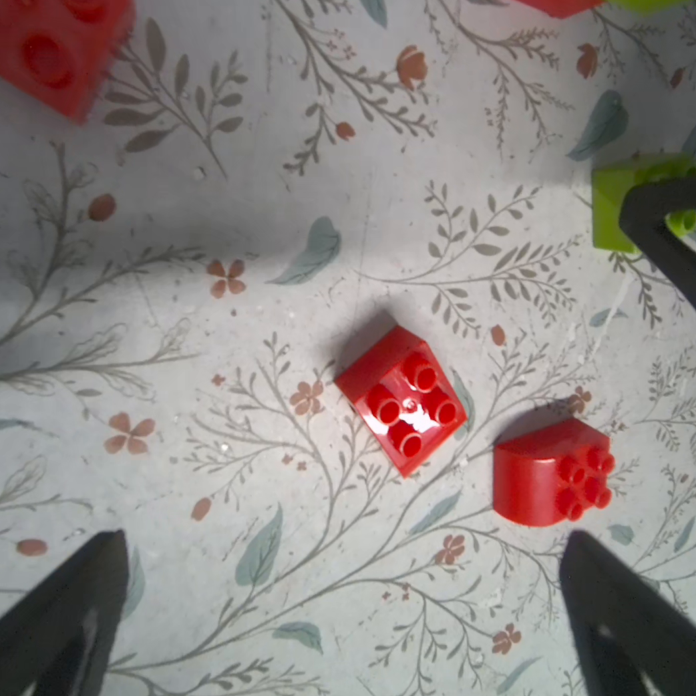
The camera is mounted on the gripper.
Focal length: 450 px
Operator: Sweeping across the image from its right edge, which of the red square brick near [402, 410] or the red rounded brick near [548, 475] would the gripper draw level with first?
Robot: the red rounded brick
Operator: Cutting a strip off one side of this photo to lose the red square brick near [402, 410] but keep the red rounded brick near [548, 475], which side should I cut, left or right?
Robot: left
